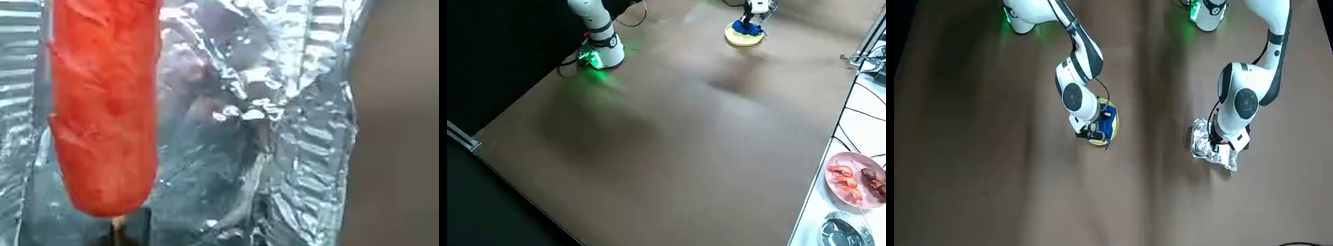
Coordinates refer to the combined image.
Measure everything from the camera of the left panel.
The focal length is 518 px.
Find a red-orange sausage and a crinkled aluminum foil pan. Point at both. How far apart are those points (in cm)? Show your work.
Red-orange sausage: pixel (114, 7), depth ≈ 10.4 cm
Crinkled aluminum foil pan: pixel (268, 20), depth ≈ 19.1 cm
Gap across the image ≈ 5.1 cm
Depth gap = 19.1 - 10.4 = 8.7 cm
Straight-line distance = √(gap across the image² + depth gap²) = √(5.1² + 8.7²) = 10.1 cm
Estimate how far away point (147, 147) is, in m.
0.113
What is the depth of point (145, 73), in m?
0.109
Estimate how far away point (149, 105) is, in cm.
11.1
